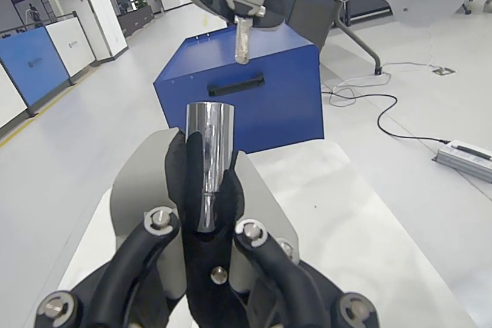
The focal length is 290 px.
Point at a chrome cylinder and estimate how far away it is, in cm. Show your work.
Location: (208, 156)
Opposite edges: (206, 231), (210, 102)
Apparent size = sqrt((210 - 206)^2 + (231 - 102)^2) = 129 px
True size: about 5.1 cm
Distance = focal length * true size / apparent size = 290 * 5.1 / 129 = 11.5 cm
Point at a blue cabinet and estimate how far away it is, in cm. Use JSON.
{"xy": [275, 88], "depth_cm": 71.5}
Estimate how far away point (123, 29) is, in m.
7.43
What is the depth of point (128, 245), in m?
0.08
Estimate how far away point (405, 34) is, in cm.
308.3
